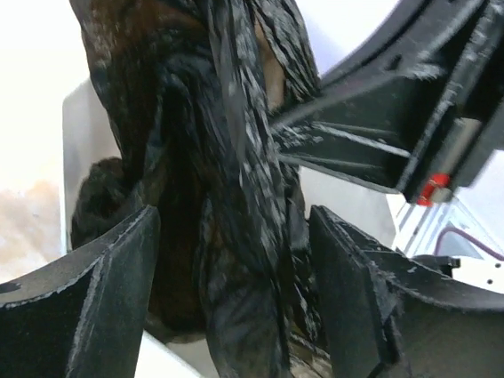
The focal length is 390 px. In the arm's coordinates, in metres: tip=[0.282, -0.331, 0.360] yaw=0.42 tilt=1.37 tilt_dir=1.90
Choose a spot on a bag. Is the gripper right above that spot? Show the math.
Bag: at (224, 156)
Going straight down, the gripper lands at: (110, 310)
Gap right in the picture ≈ -0.003 m
Gap up in the picture ≈ 0.029 m
Picture right, in the arm's axes = (cos(yaw), sin(yaw)) = (cos(0.42), sin(0.42)) = (0.913, 0.408)
Picture up, in the arm's axes = (-sin(yaw), cos(yaw)) = (-0.408, 0.913)
Move = gap right · picture right + gap up · picture up = -0.003 · (0.913, 0.408) + 0.029 · (-0.408, 0.913) = (-0.015, 0.025) m
Target = tip + move = (0.282, -0.331) + (-0.015, 0.025) = (0.267, -0.306) m
Length of the move = √((-0.015)² + 0.025²) = 0.029 m
Lined up (within 0.02 m)? 0.029 ≥ 0.02, so no
